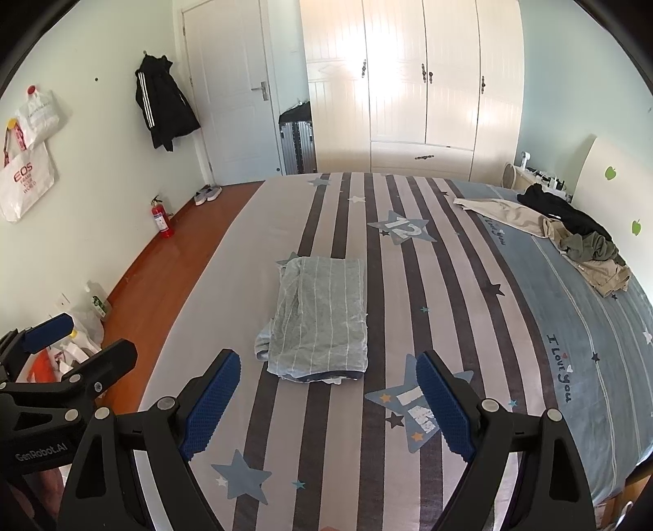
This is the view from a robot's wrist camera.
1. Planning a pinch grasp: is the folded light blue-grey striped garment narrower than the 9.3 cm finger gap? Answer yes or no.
no
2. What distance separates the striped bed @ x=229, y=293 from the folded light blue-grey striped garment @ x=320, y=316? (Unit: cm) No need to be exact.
27 cm
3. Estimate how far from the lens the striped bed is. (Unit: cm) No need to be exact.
64 cm
